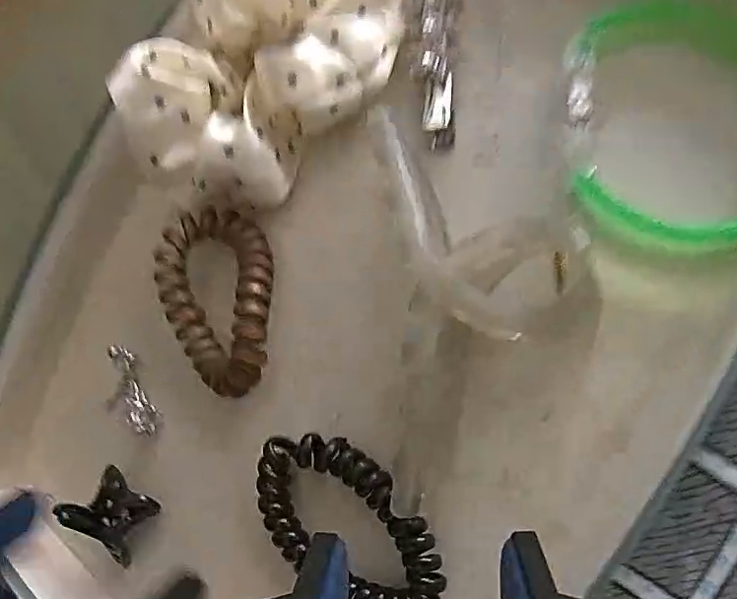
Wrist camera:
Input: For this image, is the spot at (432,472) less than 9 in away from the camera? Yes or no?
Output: yes
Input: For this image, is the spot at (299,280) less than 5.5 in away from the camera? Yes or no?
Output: no
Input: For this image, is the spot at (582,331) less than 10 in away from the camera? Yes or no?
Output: yes
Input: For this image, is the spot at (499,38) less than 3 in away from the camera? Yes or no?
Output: no
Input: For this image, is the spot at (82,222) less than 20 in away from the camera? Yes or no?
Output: yes
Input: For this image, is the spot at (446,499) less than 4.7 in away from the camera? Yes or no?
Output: no
